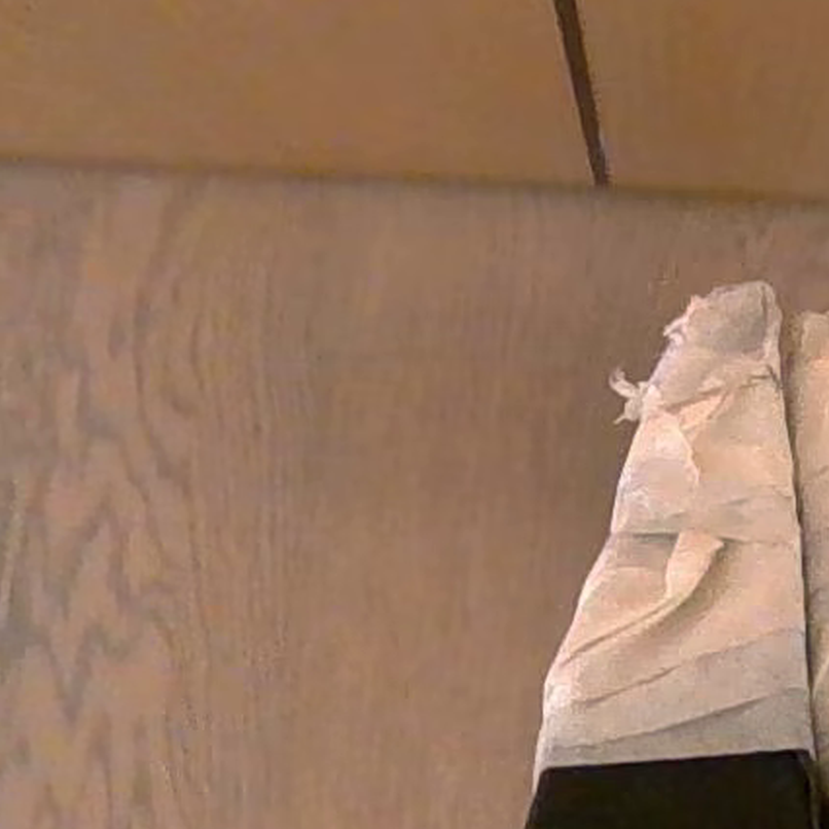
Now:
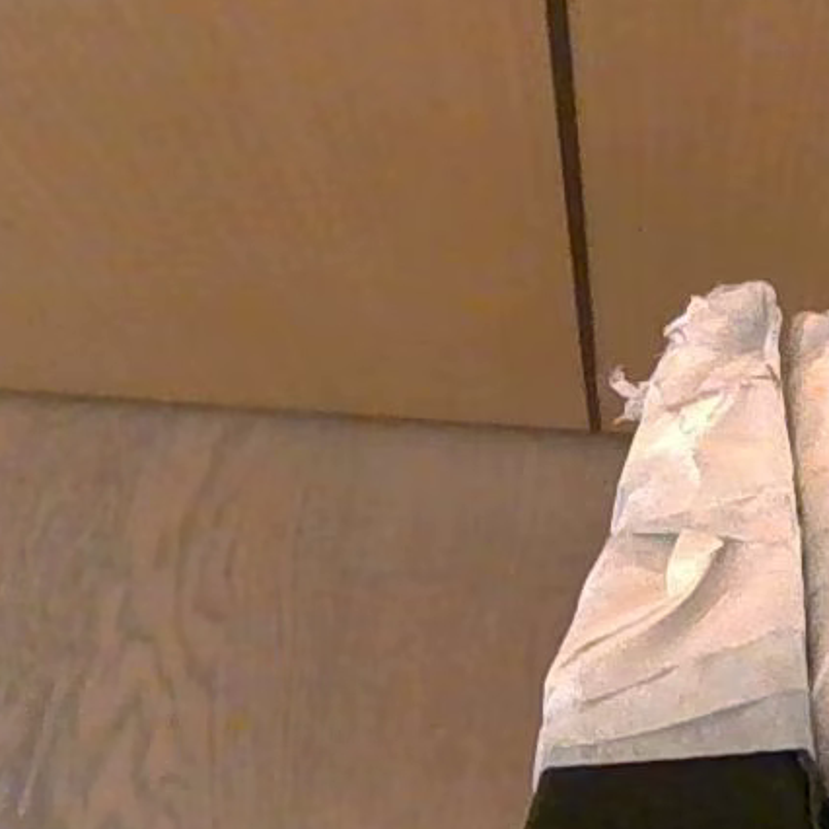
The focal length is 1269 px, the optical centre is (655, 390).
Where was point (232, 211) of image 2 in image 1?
out of view
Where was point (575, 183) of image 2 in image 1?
out of view
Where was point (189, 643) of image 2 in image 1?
[158, 438]
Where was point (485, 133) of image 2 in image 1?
out of view
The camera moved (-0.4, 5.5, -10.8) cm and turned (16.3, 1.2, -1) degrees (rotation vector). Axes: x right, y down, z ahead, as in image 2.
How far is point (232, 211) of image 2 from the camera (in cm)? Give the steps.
Match in image 1: out of view, so can't triangulate
Depth by eye ≈ 54.8 cm
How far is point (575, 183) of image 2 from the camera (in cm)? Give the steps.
Match in image 1: out of view, so can't triangulate
Depth by eye ≈ 52.2 cm
